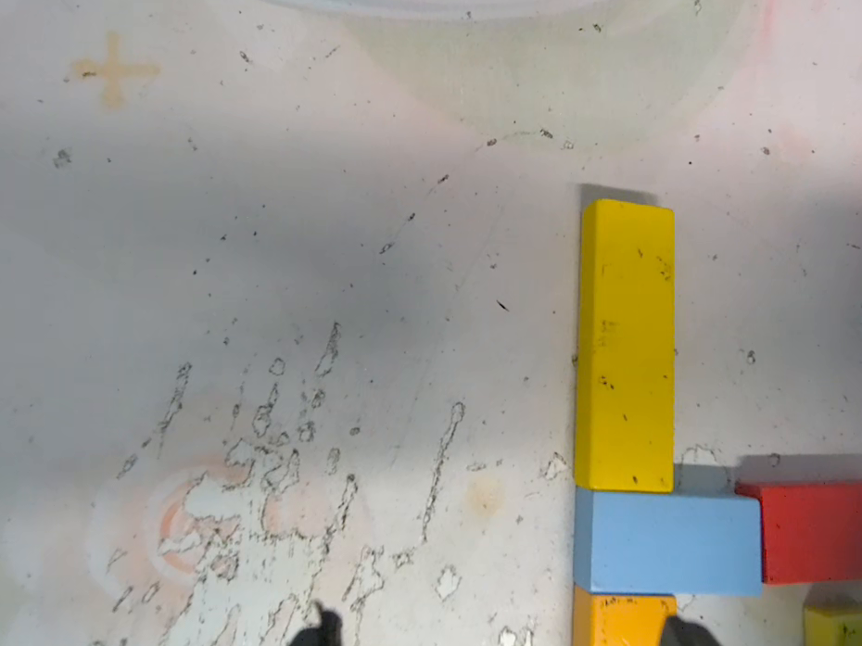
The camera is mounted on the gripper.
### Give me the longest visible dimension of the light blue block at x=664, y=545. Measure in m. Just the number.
0.062

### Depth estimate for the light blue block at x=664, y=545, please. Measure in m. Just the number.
0.197

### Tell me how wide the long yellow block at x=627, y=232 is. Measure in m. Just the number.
0.032

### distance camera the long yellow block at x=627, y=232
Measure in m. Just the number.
0.213

